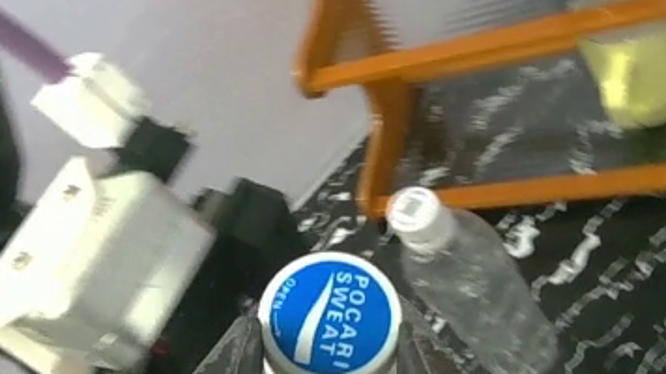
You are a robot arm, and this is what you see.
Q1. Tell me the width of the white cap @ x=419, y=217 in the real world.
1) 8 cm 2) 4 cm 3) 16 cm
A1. 2)

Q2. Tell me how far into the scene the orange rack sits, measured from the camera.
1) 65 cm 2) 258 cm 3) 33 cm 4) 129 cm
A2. 1)

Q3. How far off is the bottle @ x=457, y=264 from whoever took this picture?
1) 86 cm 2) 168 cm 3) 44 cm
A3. 3)

